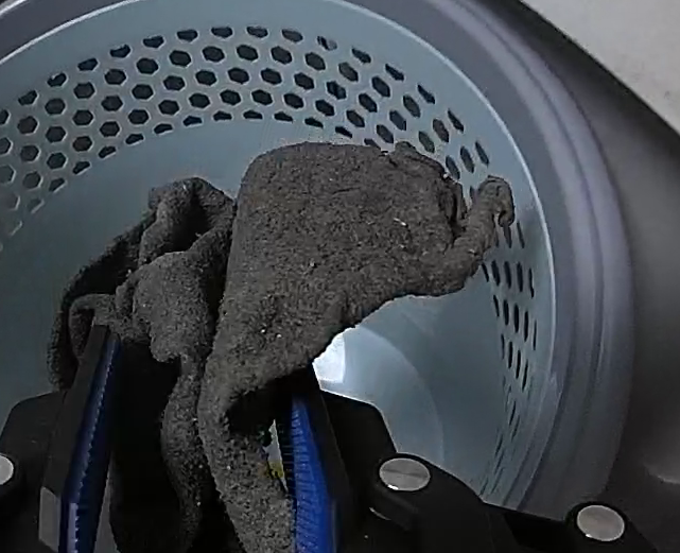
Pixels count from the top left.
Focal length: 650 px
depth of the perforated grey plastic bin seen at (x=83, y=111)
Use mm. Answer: 257 mm
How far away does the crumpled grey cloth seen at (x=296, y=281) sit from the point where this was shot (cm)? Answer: 11 cm
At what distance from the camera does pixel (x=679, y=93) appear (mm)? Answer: 105 mm
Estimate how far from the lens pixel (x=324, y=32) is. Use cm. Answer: 22 cm
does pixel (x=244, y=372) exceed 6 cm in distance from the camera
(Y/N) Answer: Y
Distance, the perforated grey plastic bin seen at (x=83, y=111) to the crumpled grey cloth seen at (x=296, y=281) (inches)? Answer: 8 in
